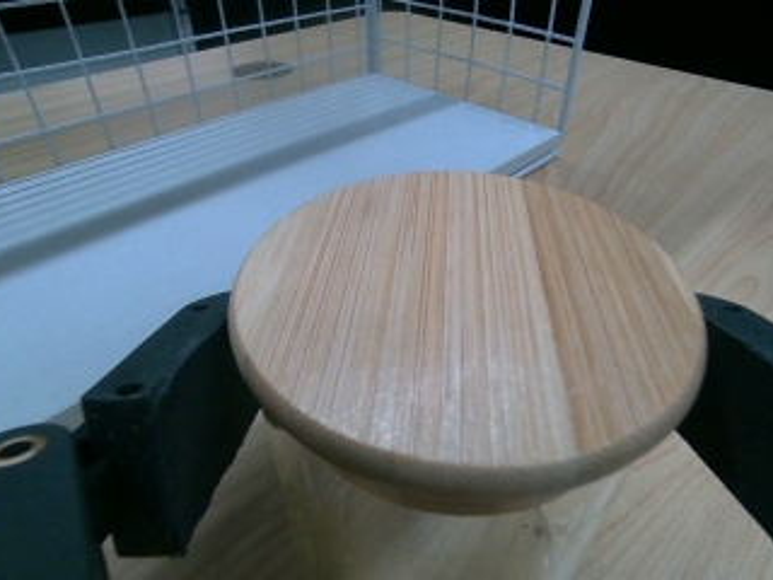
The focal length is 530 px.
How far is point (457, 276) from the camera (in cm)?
6.6
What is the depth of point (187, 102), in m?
0.37
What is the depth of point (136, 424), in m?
0.06
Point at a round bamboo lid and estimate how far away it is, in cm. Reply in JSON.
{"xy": [467, 329], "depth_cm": 6.7}
